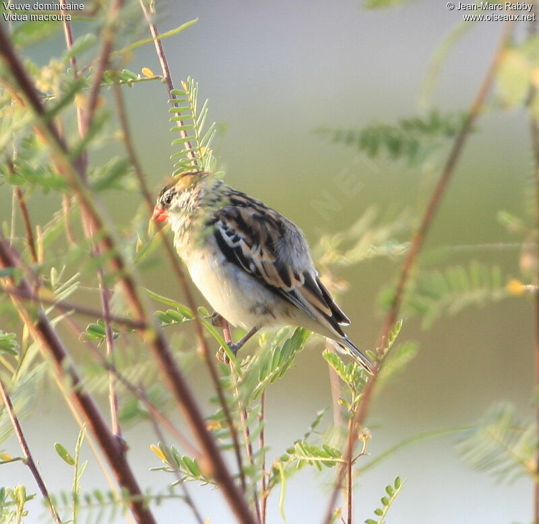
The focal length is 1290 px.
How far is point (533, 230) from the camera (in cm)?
25.9
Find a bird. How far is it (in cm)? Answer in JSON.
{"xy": [249, 260], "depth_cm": 54.0}
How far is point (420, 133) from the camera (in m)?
0.259
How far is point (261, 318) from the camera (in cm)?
54.0
